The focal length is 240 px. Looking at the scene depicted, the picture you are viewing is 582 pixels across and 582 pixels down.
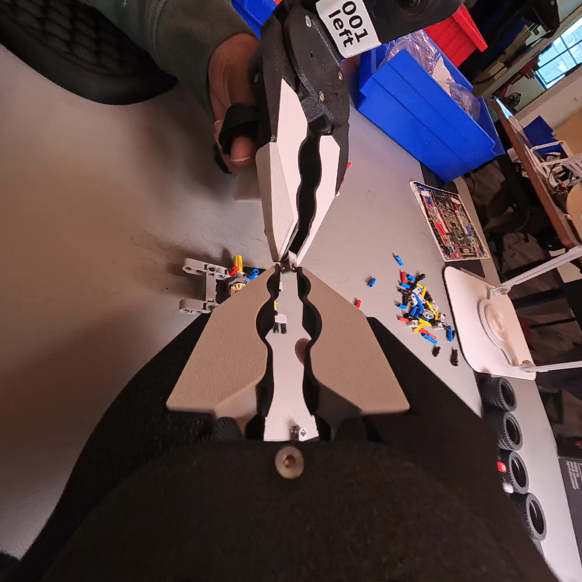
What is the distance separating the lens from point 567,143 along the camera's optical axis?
1.464 metres

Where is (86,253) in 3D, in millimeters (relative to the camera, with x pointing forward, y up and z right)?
(163, 25, -136)

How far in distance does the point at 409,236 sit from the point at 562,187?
80.83 inches

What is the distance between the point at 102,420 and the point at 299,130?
166mm

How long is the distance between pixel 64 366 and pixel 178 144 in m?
0.203

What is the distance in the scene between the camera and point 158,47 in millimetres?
199

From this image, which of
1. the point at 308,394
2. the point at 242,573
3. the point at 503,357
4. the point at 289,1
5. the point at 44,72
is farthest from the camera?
the point at 503,357

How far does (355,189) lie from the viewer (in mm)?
353

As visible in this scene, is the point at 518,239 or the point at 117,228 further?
the point at 518,239

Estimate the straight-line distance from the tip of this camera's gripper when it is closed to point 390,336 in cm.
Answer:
8.1

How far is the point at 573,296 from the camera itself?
4.192 ft

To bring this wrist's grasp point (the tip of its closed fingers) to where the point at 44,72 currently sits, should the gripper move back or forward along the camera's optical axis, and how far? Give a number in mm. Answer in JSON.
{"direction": "forward", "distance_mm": 34}

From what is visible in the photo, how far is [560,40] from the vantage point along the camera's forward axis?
3908mm

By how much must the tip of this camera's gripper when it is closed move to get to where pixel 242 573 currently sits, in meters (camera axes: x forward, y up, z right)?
(-0.116, -0.057, -0.007)

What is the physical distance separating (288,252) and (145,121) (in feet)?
0.644

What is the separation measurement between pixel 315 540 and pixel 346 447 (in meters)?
0.016

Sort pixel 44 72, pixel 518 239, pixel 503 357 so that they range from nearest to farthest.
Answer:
pixel 44 72, pixel 503 357, pixel 518 239

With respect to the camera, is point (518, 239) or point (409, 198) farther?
point (518, 239)

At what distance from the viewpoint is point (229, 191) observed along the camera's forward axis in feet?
0.789

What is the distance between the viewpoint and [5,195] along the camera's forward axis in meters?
0.152

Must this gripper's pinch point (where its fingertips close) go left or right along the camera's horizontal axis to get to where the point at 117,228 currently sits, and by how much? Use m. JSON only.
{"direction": "left", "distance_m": 0.127}

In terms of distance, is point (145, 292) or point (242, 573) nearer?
point (242, 573)

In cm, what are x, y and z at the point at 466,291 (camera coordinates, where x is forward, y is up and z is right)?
(40.7, -0.1, 29.2)

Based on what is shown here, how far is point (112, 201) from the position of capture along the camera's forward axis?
0.600 ft

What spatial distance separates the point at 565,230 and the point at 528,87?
514.5cm

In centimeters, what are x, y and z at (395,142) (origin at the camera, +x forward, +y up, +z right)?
(48.5, 29.5, 20.7)

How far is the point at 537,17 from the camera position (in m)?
2.096
